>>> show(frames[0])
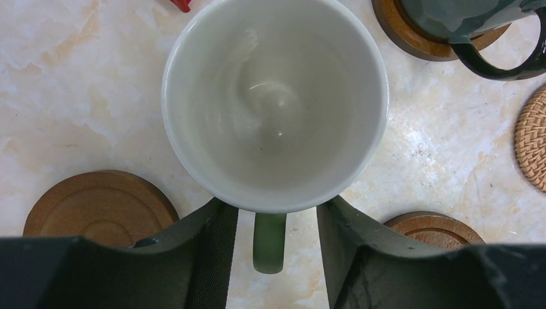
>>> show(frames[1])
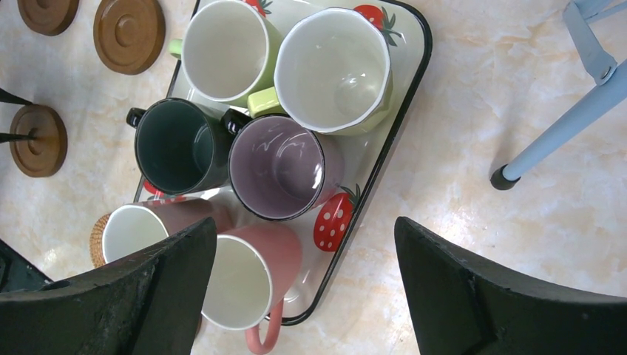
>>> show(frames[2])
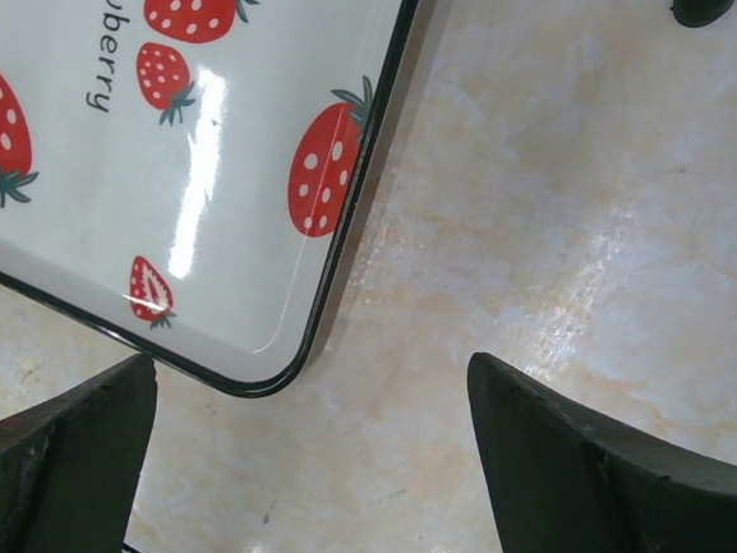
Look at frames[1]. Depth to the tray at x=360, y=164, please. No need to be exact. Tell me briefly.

Estimated at 33 cm.

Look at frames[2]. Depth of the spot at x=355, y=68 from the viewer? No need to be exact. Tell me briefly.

The depth is 26 cm.

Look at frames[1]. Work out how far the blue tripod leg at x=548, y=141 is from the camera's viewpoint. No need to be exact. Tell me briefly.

The depth is 20 cm.

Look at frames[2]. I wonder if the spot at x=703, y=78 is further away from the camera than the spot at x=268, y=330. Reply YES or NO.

NO

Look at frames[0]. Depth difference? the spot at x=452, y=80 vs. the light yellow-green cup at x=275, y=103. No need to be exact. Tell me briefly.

7 cm behind.

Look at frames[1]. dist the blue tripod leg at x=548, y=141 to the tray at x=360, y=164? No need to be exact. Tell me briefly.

Around 16 cm, point to point.

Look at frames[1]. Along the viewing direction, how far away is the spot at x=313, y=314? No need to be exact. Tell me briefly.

The depth is 36 cm.

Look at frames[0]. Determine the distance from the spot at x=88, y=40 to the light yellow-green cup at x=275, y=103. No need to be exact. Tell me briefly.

roughly 16 cm

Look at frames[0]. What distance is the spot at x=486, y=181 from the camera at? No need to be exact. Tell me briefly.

22 cm from the camera.

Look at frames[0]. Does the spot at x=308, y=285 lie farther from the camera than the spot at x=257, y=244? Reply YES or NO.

YES

